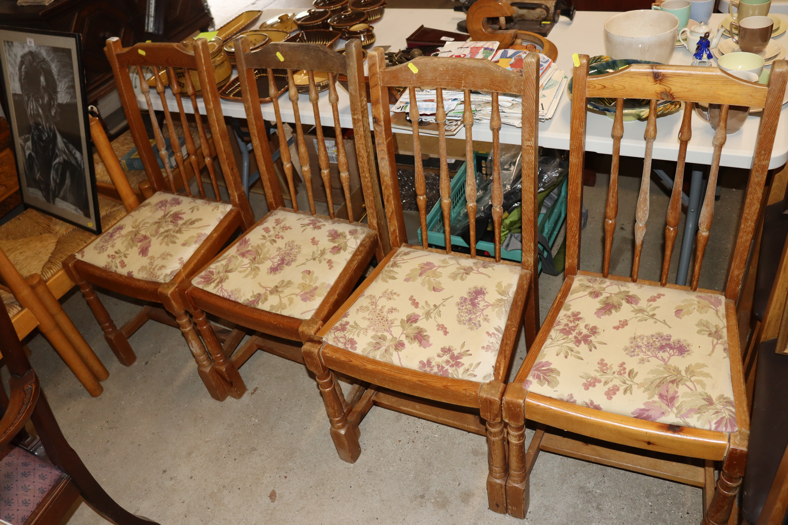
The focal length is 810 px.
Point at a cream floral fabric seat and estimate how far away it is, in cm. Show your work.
Position in the image: (640, 354)
Endpoints: (548, 335), (730, 371)
Apparent span = sqrt((730 - 548)^2 + (371 - 335)^2) = 186 px
Physical span: about 41.2 cm
Distance = focal length * physical span / apparent span = 810 * 41.2 / 186 = 179.4 cm
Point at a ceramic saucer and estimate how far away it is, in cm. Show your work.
Position in the image: (763, 53)
Endpoints: (717, 46), (779, 50)
Apparent span = sqrt((779 - 717)^2 + (50 - 46)^2) = 62 px
Physical span: about 16.3 cm
Distance = focal length * physical span / apparent span = 810 * 16.3 / 62 = 213.0 cm
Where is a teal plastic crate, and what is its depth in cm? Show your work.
Position in the image: (459, 209)
Endpoints: (428, 219), (562, 220)
Apparent span = sqrt((562 - 428)^2 + (220 - 219)^2) = 134 px
Physical span: about 44.0 cm
Distance = focal length * physical span / apparent span = 810 * 44.0 / 134 = 266.0 cm
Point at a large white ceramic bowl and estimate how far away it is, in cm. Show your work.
Position in the image: (641, 35)
Endpoints: (604, 36), (678, 33)
Apparent span = sqrt((678 - 604)^2 + (36 - 33)^2) = 74 px
Physical span: about 19.2 cm
Distance = focal length * physical span / apparent span = 810 * 19.2 / 74 = 210.2 cm
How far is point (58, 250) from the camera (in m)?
2.516
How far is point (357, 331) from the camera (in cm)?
198.0
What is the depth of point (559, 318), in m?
1.915
